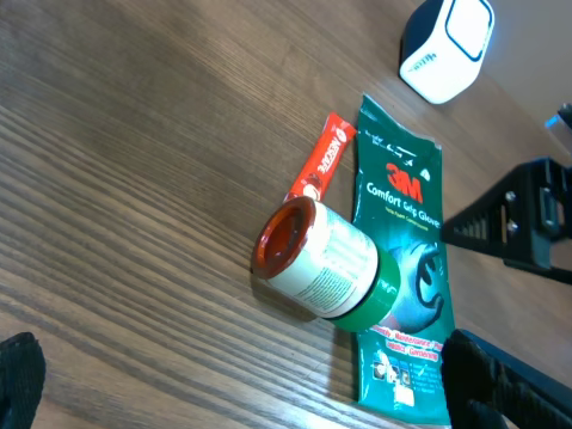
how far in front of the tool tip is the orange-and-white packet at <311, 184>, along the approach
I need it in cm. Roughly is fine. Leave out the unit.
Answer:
23
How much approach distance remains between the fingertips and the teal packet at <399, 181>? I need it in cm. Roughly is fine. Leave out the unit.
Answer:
30
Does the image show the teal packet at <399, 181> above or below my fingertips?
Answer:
above
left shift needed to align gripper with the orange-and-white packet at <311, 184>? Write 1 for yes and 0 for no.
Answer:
0
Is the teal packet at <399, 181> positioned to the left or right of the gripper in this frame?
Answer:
right
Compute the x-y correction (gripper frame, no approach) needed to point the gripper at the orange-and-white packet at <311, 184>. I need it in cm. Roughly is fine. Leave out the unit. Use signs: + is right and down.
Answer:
(6, 5)
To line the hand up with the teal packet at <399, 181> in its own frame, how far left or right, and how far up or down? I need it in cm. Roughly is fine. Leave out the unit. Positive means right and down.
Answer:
(16, 7)
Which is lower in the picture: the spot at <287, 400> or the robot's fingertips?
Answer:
the spot at <287, 400>
